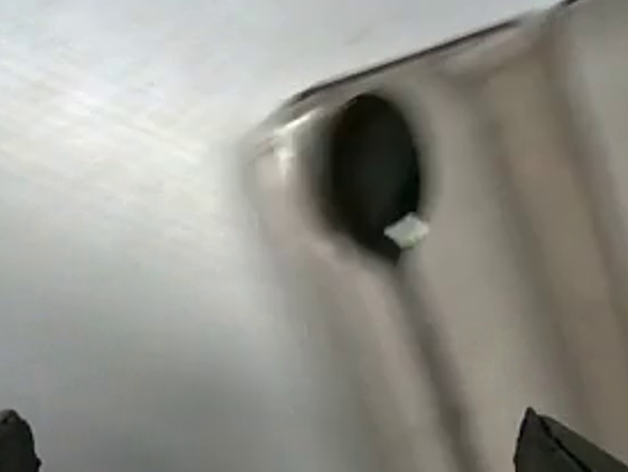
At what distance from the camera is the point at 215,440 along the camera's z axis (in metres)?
0.286

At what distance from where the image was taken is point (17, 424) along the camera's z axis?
0.142 metres

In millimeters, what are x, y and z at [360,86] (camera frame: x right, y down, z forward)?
(15, -47, 297)

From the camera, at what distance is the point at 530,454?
5.51 inches

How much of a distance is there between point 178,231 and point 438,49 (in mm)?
103

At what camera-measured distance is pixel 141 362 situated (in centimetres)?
28.2

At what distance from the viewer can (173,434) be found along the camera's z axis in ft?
0.930

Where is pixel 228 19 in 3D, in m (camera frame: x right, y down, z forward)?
(-0.027, -0.066, 0.289)

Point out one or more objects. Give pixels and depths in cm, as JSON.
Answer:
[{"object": "black spoon", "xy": [376, 166], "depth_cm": 29.7}]

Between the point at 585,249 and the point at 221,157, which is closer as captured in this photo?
the point at 221,157

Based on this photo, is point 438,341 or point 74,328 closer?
point 74,328

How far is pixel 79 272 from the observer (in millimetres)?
278

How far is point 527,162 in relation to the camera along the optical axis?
1.011ft

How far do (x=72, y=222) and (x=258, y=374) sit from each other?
0.247 ft

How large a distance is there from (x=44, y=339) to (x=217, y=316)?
0.176 ft

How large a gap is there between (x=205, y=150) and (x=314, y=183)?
0.036 metres

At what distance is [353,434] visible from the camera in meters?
0.295
